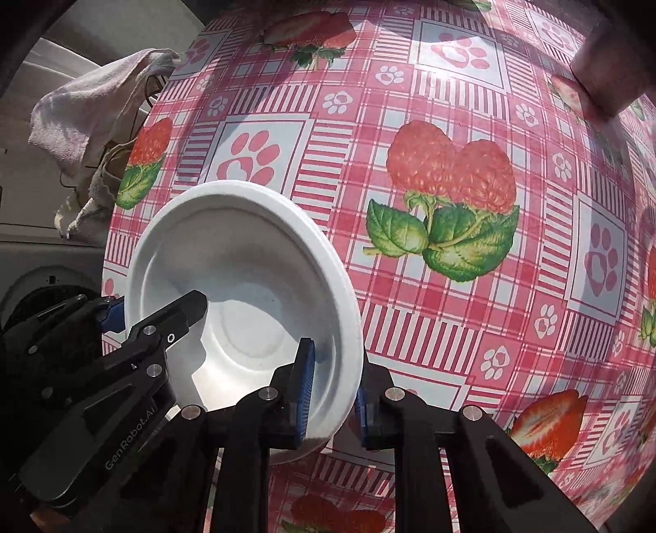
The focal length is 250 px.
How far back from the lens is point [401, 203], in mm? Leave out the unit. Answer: 113
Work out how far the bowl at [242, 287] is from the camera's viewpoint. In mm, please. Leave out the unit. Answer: 132
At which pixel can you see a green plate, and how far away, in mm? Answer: Not in the image
